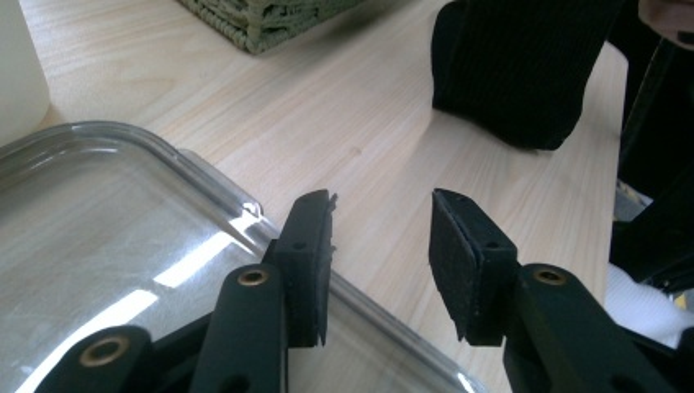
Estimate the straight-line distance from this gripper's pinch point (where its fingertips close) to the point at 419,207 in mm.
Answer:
69

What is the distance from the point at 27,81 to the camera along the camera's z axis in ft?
0.38

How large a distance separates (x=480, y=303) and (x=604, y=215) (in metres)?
0.20

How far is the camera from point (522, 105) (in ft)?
0.73

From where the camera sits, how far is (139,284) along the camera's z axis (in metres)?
0.12

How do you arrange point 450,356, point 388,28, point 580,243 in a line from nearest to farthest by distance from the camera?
point 450,356 → point 580,243 → point 388,28

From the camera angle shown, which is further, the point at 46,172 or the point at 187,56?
the point at 187,56

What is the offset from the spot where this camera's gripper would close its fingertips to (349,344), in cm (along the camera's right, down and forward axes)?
(-0.9, 4.7, 1.6)

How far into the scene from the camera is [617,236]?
431 millimetres

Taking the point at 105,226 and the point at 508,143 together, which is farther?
the point at 508,143

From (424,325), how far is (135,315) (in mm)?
105

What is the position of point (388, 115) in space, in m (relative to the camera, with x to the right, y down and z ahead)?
(0.024, -0.047, 0.206)

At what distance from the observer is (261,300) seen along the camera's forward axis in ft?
0.20

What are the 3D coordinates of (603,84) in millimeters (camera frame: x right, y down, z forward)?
(248, -109, 342)

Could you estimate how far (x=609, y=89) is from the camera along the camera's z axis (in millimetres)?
341

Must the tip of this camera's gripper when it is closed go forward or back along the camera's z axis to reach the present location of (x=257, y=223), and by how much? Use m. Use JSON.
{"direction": "forward", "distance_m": 0.028}

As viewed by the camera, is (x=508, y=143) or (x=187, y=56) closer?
(x=187, y=56)

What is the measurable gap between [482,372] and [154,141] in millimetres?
161

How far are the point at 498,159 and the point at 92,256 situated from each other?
210mm

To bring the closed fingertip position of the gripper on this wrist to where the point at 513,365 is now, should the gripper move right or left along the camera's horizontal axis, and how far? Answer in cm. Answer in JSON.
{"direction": "right", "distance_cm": 2.4}

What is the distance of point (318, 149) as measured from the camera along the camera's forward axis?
17.5 centimetres

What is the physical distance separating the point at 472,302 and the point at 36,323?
0.395 ft

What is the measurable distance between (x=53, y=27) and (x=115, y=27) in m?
0.02

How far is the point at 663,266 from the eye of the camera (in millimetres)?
414

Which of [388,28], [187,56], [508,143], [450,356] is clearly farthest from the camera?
[388,28]

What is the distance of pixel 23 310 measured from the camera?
0.10 metres

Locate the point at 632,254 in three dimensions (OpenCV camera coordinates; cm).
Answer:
(34.0, 6.9, 42.0)
